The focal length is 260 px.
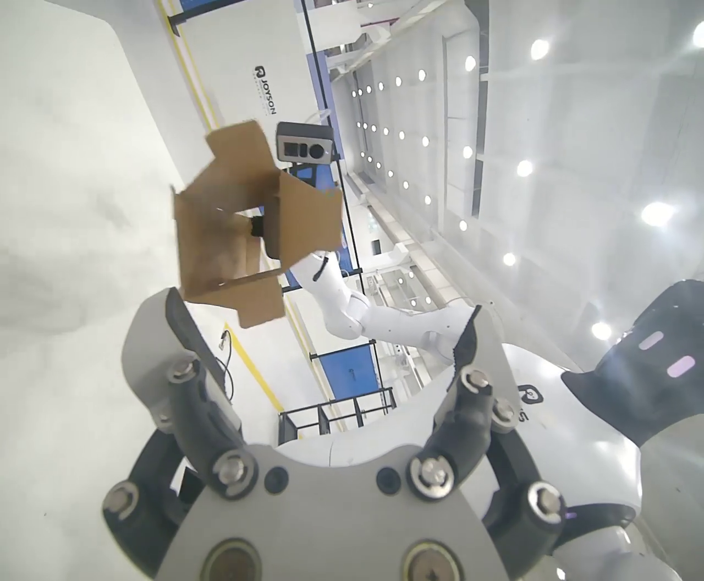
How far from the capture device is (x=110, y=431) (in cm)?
28.0

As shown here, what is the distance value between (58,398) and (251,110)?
10.042ft

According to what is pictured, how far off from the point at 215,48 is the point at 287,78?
67.5 centimetres

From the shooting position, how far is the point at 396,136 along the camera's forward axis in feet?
19.86

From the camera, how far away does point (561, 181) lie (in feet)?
10.06

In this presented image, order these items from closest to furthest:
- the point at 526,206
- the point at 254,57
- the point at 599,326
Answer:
the point at 254,57 < the point at 599,326 < the point at 526,206

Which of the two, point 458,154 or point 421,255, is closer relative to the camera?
point 458,154

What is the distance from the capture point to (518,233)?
3.90 metres

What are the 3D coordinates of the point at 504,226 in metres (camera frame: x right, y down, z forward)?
(2.697, -1.096, 4.145)

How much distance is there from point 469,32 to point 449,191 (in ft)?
7.88

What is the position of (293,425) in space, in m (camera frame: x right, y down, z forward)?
(-0.427, 1.314, 2.631)

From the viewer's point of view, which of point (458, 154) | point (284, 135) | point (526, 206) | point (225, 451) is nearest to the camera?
point (225, 451)

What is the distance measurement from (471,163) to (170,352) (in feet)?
17.54

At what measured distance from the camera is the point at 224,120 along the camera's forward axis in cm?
257.9

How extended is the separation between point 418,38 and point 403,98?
108.2 centimetres

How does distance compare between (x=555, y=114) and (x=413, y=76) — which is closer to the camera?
(x=555, y=114)

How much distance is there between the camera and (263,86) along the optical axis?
2428 millimetres

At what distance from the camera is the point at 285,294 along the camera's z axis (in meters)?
3.93

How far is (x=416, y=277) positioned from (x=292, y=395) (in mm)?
4448

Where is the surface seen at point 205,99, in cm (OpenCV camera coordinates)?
(-127.1, -190.3, 246.0)

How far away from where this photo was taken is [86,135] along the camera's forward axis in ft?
1.07

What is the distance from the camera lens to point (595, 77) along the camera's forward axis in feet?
7.66

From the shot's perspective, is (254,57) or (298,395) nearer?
(254,57)
